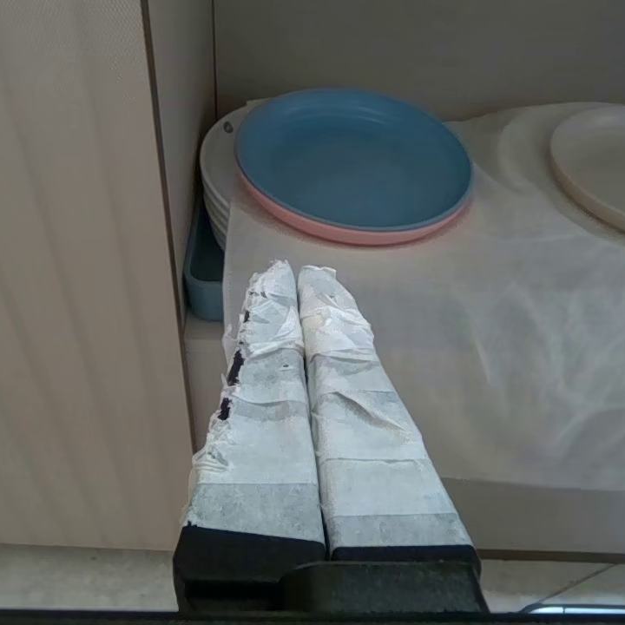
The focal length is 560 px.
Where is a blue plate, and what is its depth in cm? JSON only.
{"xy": [357, 161], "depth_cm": 47.7}
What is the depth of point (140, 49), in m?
0.252
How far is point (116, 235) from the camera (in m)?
0.326
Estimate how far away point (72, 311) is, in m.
0.373
